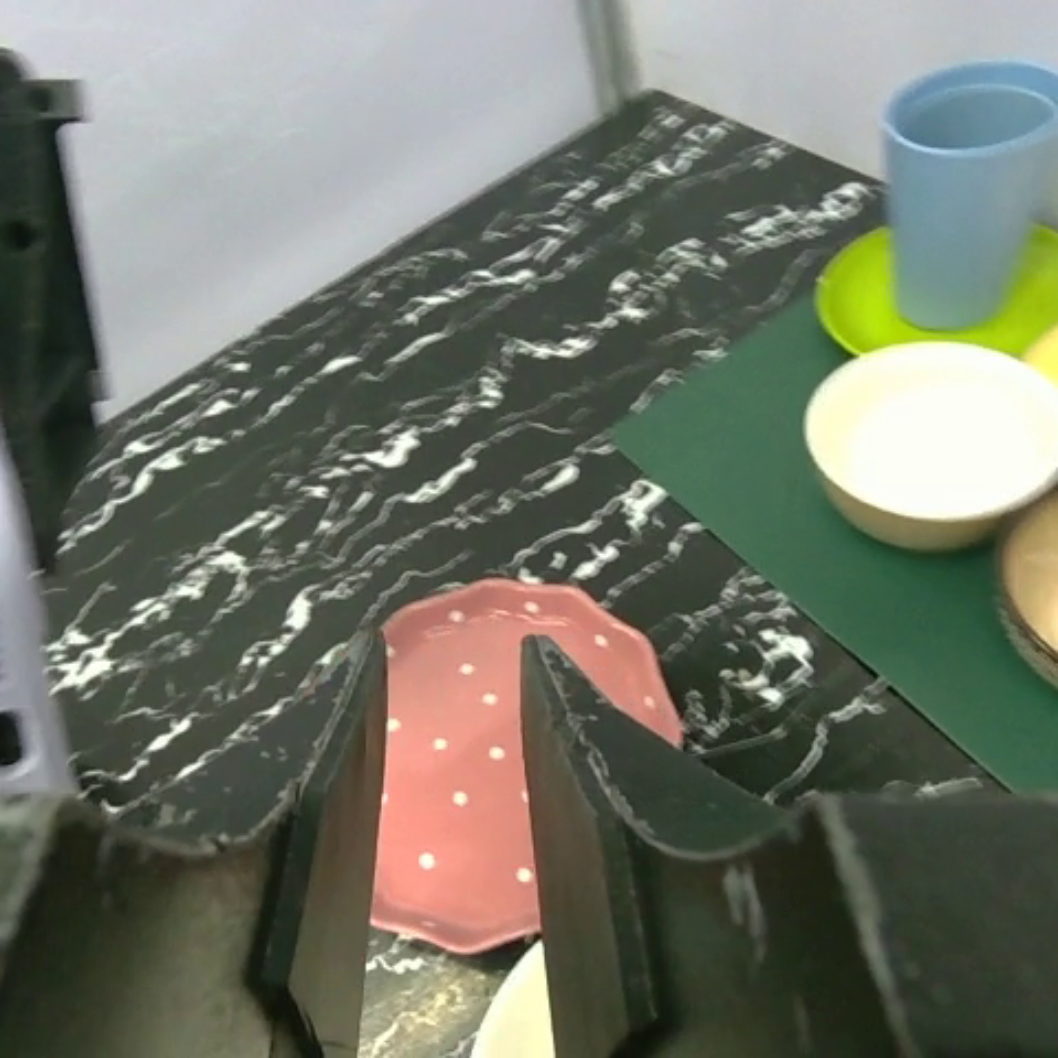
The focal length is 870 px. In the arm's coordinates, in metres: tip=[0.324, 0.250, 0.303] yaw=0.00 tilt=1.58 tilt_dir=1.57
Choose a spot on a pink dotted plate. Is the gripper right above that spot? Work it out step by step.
Pink dotted plate: pixel (457, 891)
Where the gripper would land: (653, 1013)
Offset right in the picture ≈ -0.082 m
Offset up in the picture ≈ 0.056 m
Picture right, in the arm's axes = (cos(yaw), sin(yaw)) = (cos(0.00), sin(0.00)) = (1.000, 0.000)
Picture up, in the arm's axes = (-sin(yaw), cos(yaw)) = (0.000, 1.000)
Move = offset right × picture right + offset up × picture up = -0.082 × (1.000, 0.000) + 0.056 × (0.000, 1.000) = (-0.082, 0.056) m
New position = tip + move = (0.324, 0.250) + (-0.082, 0.056) = (0.242, 0.306) m
Distance to move = √((-0.082)² + 0.056²) = 0.099 m
Lined up (within 0.02 m)? 0.099 ≥ 0.02, so no
